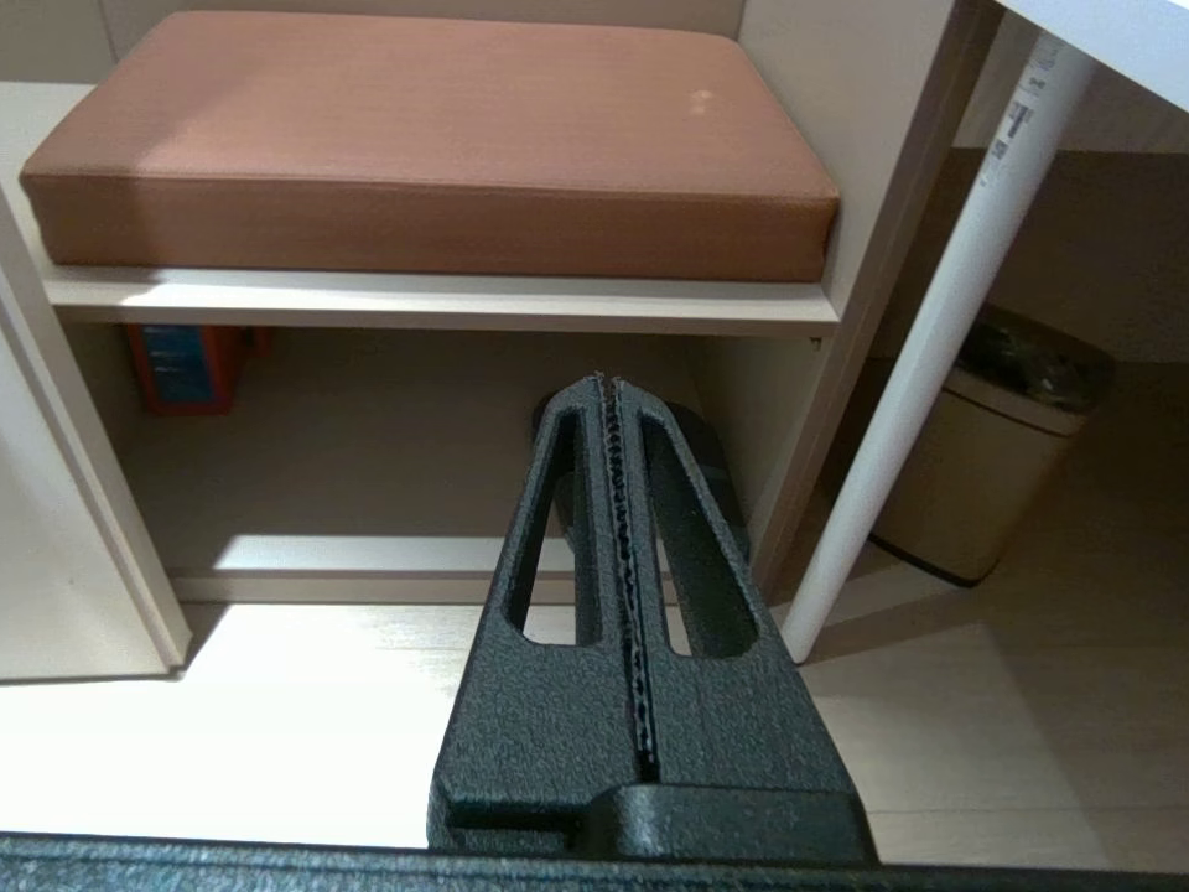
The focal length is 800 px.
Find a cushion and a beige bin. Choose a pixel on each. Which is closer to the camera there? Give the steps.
Cushion: at (295, 140), depth: about 67.9 cm
Beige bin: at (1033, 376), depth: about 83.7 cm
Comparison: 67.9 < 83.7
Closer: cushion
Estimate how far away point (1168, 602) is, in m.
0.994
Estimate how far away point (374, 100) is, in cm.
74.6
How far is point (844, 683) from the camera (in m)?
0.900
